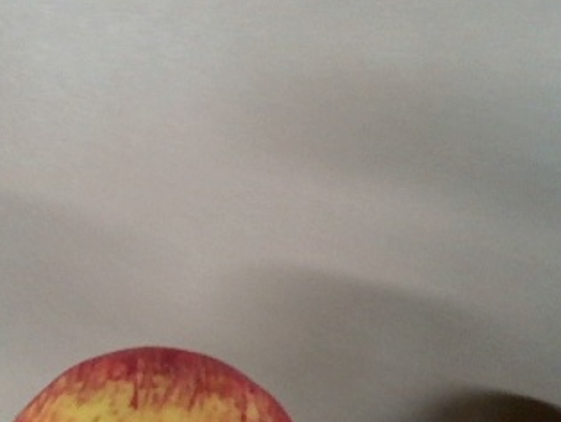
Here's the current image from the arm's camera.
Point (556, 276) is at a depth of 25.9 cm.
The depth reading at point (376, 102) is 24.7 cm.
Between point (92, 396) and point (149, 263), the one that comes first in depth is point (92, 396).
